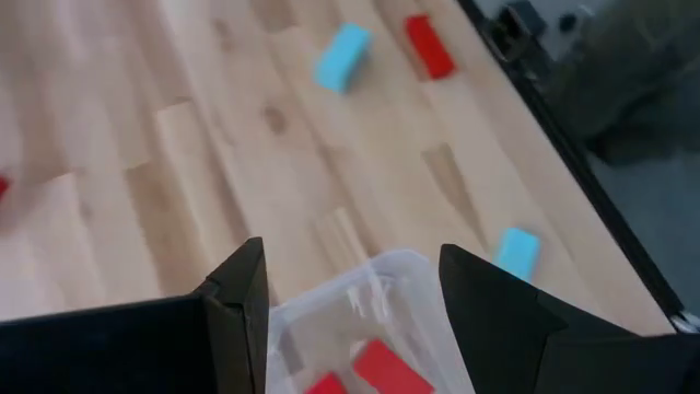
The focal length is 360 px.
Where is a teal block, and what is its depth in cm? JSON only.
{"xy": [341, 58], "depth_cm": 34.8}
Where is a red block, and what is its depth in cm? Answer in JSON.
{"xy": [423, 37], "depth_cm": 38.1}
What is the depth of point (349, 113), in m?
0.364
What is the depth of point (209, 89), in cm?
36.1
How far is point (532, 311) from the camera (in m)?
0.066
